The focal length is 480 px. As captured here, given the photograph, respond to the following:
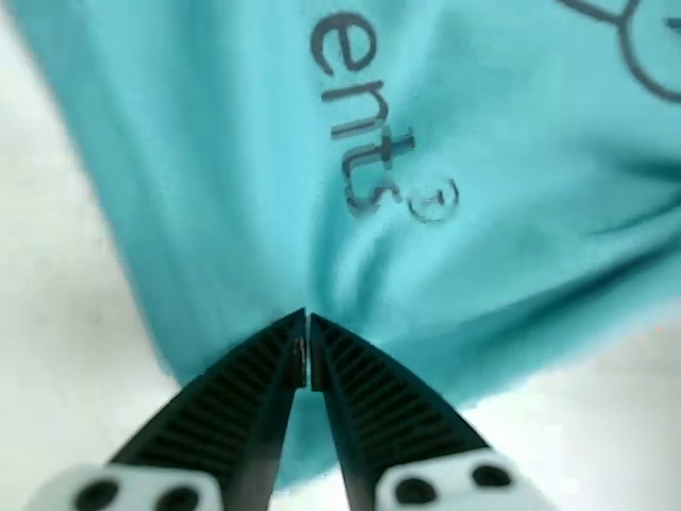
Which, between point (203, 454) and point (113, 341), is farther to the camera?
point (113, 341)

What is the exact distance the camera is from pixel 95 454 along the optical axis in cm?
16.3

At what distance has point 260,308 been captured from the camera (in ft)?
0.416

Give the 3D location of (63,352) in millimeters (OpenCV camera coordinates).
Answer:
(-86, 30, 150)

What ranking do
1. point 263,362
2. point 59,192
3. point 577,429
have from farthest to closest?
point 577,429, point 59,192, point 263,362

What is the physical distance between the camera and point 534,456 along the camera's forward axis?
165mm

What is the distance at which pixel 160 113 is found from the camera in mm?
112

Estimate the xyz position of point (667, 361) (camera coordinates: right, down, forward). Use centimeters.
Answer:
(10.5, 3.4, 15.4)

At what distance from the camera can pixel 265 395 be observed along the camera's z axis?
3.87 inches

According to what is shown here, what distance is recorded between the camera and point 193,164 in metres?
0.116

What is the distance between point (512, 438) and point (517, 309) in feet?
0.186

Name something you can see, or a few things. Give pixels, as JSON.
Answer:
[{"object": "teal shirt", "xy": [479, 212]}]

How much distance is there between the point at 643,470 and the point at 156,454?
164mm

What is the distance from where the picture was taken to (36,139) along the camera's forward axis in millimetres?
128

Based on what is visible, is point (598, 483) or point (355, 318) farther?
point (598, 483)

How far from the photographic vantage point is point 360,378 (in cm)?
10.4

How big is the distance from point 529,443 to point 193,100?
0.150 m

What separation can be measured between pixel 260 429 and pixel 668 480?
0.519ft
